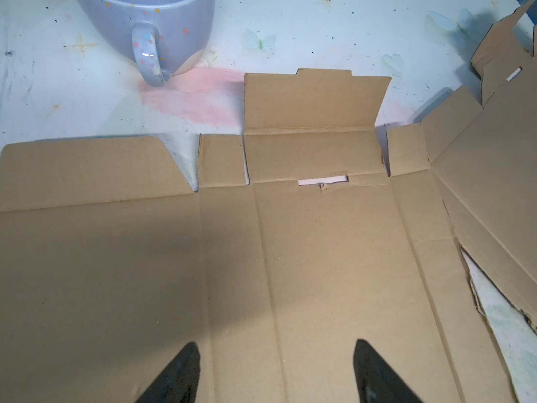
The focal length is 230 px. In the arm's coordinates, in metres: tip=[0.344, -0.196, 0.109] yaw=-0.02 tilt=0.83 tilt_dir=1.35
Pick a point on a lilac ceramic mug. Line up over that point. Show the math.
Lilac ceramic mug: pixel (159, 31)
Going straight down, the gripper lands at: (245, 329)
Gap right in the image ≈ -0.083 m
Gap up in the image ≈ 0.210 m
Image right, in the arm's axes = (cos(yaw), sin(yaw)) = (cos(-0.02), sin(-0.02)) = (1.000, -0.020)
Image up, in the arm's axes = (-sin(yaw), cos(yaw)) = (0.020, 1.000)
Move = gap right · image right + gap up · image up = -0.083 · (1.000, -0.020) + 0.210 · (0.020, 1.000) = (-0.079, 0.212) m
Goal = tip + move = (0.344, -0.196) + (-0.079, 0.212) = (0.265, 0.016) m
Distance to move = √((-0.079)² + 0.212²) = 0.226 m
Already lined up (within 0.02 m)? 0.226 ≥ 0.02, so no
